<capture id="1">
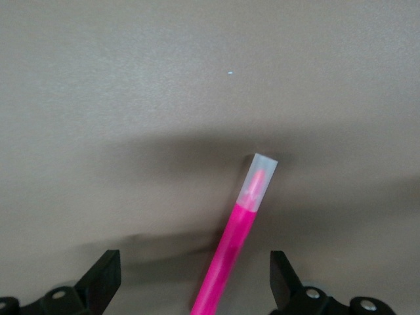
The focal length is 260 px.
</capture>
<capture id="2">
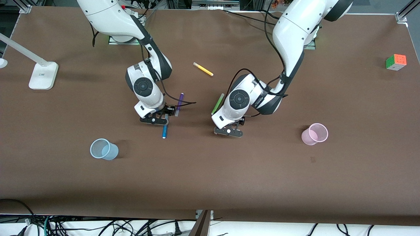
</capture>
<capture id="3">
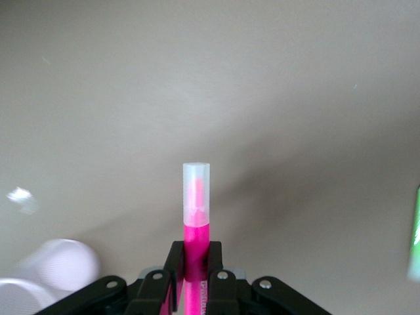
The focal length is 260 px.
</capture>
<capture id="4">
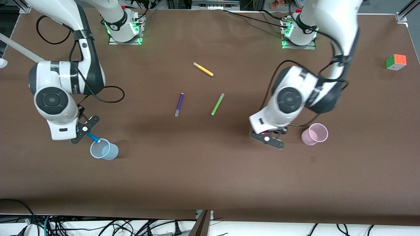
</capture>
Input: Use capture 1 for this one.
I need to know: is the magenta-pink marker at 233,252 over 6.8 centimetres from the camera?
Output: yep
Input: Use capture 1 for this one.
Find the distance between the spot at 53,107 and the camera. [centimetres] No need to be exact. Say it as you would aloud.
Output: fifteen centimetres
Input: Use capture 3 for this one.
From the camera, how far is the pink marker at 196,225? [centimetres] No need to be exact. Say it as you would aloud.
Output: fifteen centimetres
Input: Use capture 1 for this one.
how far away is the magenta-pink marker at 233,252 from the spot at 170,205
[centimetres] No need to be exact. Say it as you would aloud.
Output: five centimetres
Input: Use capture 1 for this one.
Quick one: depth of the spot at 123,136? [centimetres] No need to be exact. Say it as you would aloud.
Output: sixteen centimetres
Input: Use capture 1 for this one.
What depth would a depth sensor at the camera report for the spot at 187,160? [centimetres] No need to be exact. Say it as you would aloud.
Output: sixteen centimetres
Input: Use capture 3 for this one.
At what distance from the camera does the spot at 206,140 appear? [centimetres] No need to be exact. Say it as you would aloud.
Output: thirty-three centimetres
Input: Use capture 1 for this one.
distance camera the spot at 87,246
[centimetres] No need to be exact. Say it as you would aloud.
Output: seventeen centimetres
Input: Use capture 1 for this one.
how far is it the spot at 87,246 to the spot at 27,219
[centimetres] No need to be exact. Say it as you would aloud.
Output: four centimetres
